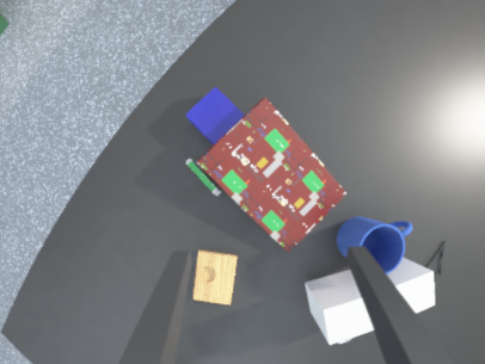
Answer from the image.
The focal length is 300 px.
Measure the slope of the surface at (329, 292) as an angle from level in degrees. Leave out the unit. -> 90
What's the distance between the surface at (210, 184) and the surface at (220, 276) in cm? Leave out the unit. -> 14.7
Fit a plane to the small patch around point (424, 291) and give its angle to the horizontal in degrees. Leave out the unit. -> 0
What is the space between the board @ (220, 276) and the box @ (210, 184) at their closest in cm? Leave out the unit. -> 9.1
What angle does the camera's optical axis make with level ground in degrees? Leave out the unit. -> 89
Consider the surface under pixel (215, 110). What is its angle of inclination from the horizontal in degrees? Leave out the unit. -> 0
